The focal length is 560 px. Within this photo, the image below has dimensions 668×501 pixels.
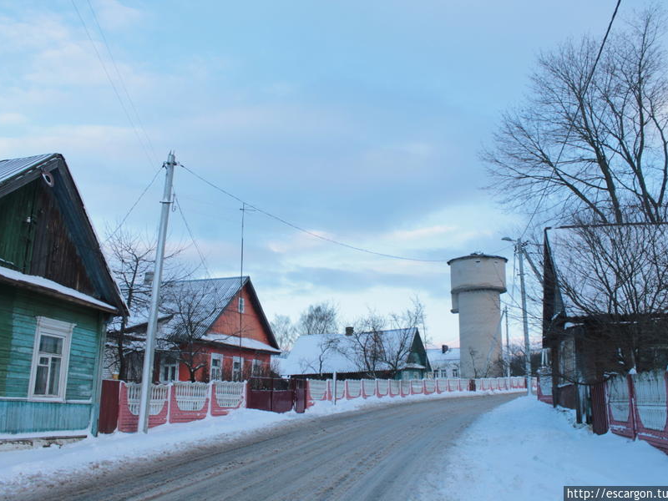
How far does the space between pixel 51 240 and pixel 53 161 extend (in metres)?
1.85

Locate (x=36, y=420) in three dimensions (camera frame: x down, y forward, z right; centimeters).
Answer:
(376, 1248, -658)

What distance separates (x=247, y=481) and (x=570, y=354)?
1311cm

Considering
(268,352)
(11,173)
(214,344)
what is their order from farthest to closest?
(268,352) → (214,344) → (11,173)

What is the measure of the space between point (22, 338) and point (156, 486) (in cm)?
580

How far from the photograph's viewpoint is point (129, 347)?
2472cm

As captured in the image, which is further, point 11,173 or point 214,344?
point 214,344

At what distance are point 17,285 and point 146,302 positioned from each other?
11725 millimetres

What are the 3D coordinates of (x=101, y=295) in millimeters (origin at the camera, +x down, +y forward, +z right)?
(1188, 14968, -6175)

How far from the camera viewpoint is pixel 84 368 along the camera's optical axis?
14392 mm

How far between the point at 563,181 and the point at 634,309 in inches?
609

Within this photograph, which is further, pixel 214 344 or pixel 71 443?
pixel 214 344

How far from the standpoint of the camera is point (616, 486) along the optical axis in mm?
8085

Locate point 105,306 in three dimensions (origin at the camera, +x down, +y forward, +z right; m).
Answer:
(1.43, 14.49, -5.87)

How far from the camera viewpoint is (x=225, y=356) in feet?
104

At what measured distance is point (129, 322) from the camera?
26.4 m

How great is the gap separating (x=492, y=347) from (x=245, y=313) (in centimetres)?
3334

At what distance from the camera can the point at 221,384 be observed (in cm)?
2046

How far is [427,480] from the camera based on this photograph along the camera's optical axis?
29.9 feet

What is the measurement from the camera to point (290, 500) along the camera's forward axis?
7637 millimetres

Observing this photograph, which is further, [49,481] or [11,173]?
[11,173]

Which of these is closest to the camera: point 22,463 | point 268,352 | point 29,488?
point 29,488

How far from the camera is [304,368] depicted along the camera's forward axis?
161 ft
